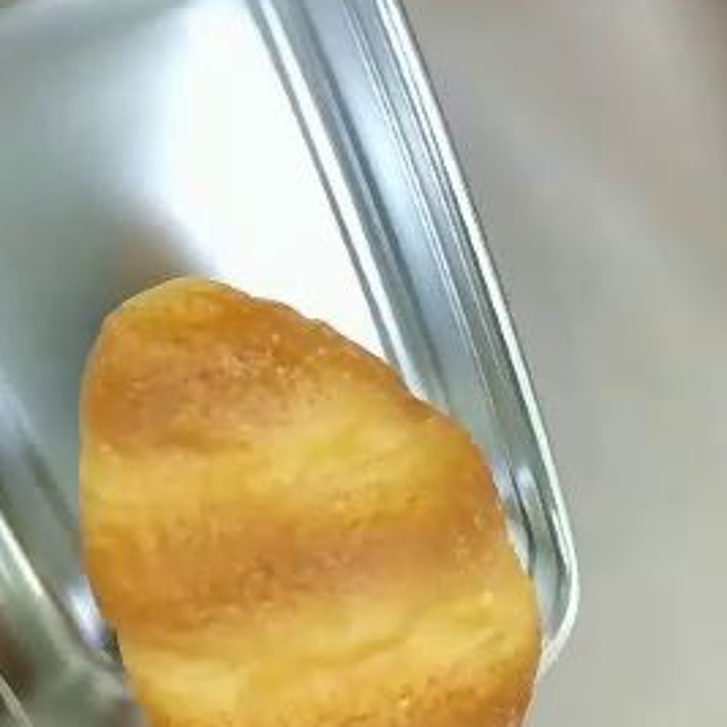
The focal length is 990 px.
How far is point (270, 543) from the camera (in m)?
0.098
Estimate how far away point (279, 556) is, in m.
0.098
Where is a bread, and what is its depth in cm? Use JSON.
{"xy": [317, 594], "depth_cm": 9.8}
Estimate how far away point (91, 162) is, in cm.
20.8
